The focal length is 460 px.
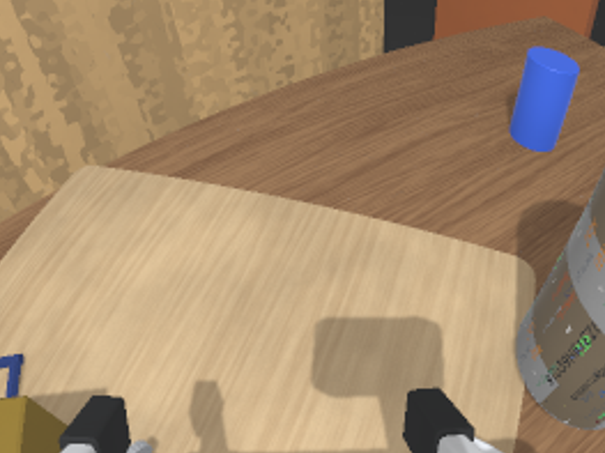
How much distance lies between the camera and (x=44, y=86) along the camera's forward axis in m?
0.488

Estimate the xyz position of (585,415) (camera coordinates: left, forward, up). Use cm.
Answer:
(-11.0, 14.1, -6.6)

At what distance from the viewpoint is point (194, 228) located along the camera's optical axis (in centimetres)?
23.9

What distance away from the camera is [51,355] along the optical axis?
0.621ft

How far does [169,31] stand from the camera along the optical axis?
1.788 ft

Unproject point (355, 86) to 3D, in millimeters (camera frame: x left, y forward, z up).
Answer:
(-40, 331, 105)

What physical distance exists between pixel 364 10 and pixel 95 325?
0.669 m

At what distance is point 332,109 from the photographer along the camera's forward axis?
31.0cm

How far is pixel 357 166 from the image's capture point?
0.266 metres

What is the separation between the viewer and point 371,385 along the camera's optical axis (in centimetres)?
17.4

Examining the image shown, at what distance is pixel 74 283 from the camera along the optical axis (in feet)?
0.718
